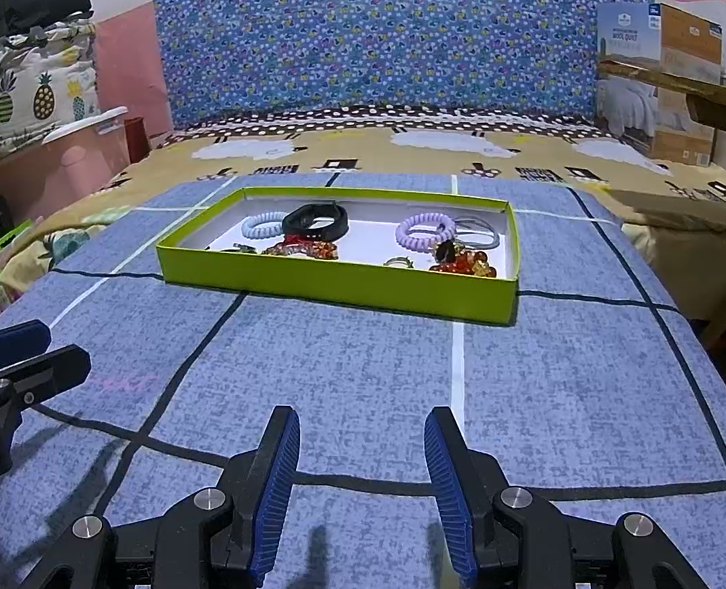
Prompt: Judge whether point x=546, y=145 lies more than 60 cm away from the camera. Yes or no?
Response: yes

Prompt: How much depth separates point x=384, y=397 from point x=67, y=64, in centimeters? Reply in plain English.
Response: It's 63 cm farther away.

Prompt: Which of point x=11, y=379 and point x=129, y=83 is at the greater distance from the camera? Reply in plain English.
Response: Looks like point x=129, y=83.

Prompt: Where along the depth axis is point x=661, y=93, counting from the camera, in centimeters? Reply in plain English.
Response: I'd say 91 cm.

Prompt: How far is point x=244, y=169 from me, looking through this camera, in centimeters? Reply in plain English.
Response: That's 88 cm.

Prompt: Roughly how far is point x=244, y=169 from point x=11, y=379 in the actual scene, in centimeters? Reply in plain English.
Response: 83 cm or so.

